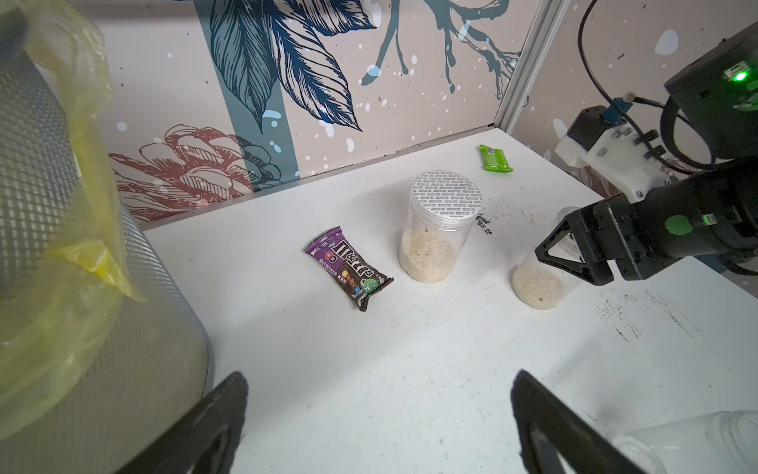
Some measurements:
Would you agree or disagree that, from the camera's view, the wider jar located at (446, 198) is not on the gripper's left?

agree

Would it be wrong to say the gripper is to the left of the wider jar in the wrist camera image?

no

